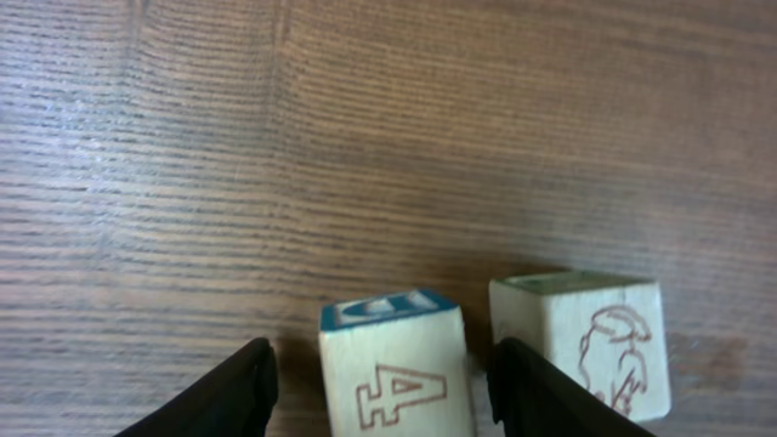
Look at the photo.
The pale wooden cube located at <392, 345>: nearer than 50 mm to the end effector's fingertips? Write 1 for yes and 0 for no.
1
